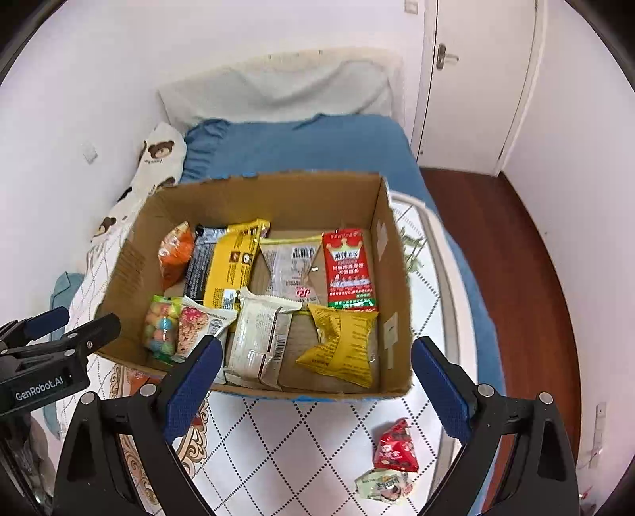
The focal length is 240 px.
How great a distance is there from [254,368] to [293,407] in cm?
6.1

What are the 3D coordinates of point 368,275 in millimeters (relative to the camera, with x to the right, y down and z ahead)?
(65, 10, 284)

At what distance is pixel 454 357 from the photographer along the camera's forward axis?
22.0cm

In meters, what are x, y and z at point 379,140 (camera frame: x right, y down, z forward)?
(0.308, -0.588, 1.010)

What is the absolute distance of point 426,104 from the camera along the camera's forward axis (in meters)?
1.102

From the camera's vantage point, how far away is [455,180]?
1.411 meters

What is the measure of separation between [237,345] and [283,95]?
1.287 meters

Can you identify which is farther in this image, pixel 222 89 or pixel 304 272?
pixel 222 89

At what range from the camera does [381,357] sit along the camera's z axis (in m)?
0.224

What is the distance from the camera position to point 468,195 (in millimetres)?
1330

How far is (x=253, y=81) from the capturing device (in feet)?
3.247

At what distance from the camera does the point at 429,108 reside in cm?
112.0

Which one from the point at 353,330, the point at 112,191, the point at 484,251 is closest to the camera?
the point at 353,330

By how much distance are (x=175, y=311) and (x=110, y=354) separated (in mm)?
104

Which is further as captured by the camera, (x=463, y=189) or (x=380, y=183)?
(x=463, y=189)

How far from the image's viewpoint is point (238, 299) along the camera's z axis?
0.861 ft

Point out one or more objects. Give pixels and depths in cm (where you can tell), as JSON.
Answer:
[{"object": "small red pack", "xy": [394, 446], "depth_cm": 17.7}, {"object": "white diamond-pattern quilt", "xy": [301, 436], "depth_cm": 20.9}, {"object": "pale green pack", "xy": [383, 484]}, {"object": "yellow pack", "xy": [232, 263], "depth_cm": 27.7}, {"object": "door", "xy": [472, 79]}, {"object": "cardboard box", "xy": [392, 278], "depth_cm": 22.1}]

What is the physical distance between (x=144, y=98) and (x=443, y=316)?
158.4 centimetres
